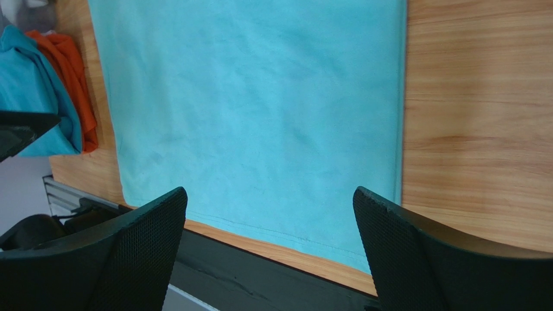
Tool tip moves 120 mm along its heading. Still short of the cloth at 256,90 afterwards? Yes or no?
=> Yes.
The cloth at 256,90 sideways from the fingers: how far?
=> 18 mm left.
